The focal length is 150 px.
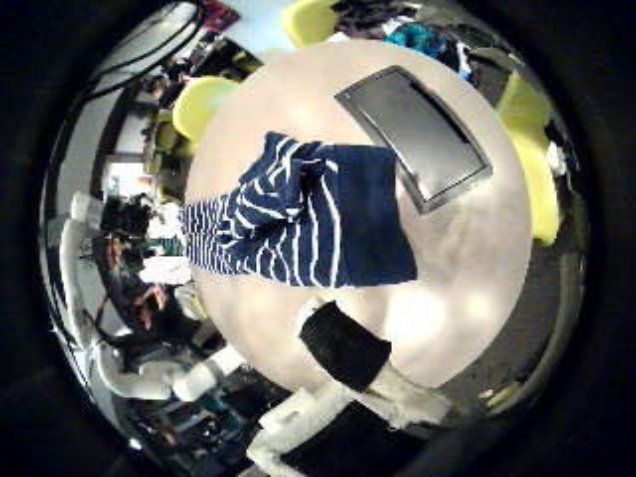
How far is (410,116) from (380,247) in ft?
0.609

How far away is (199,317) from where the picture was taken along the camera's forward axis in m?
1.156

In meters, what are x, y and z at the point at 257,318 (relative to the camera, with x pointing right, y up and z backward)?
(-0.129, -0.196, -0.309)

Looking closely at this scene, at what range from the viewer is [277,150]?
0.216m

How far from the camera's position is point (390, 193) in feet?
0.557

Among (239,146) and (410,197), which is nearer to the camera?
(410,197)

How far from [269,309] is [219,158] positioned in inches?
15.60

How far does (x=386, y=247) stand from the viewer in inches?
6.07

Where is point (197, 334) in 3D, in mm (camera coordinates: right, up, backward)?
(-1106, -962, -1027)

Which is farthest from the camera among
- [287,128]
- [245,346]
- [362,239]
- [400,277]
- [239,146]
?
[245,346]

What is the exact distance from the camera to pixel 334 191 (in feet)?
0.568

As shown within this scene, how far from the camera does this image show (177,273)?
77.9 cm

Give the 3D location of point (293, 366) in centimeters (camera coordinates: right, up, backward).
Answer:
(-4.6, -30.9, -27.7)

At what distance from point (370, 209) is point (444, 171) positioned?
10.9 centimetres

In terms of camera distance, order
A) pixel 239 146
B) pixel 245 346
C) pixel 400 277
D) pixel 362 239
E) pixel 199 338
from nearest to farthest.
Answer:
pixel 400 277 < pixel 362 239 < pixel 239 146 < pixel 245 346 < pixel 199 338

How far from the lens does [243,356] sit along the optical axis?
0.372 m

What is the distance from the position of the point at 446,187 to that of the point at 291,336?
0.360 m

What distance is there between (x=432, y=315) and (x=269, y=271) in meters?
0.255

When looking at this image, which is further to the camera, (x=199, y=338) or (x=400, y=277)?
(x=199, y=338)

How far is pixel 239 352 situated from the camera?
37.9cm

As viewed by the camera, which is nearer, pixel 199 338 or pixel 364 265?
pixel 364 265

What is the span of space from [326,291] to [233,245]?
0.187m

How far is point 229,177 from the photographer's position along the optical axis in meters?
0.312
